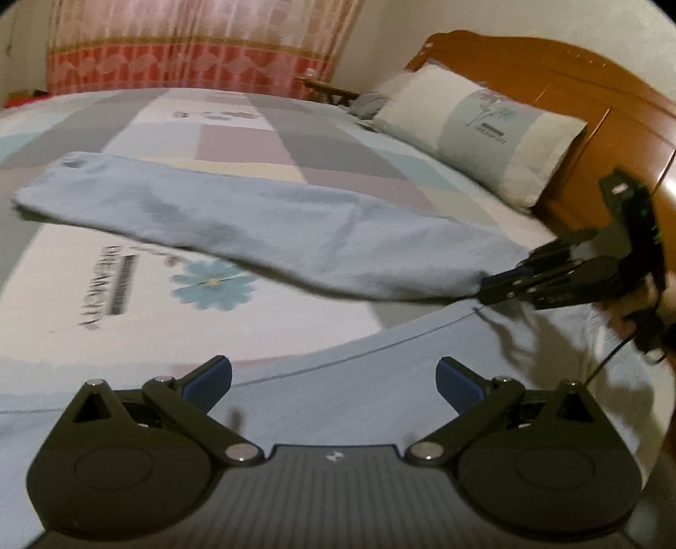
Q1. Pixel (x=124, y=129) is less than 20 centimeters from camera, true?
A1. no

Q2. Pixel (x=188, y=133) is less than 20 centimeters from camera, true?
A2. no

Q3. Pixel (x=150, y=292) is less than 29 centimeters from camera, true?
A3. yes

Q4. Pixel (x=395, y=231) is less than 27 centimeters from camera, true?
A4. no

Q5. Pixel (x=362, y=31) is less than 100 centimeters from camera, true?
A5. no

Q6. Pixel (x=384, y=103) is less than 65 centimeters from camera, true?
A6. no

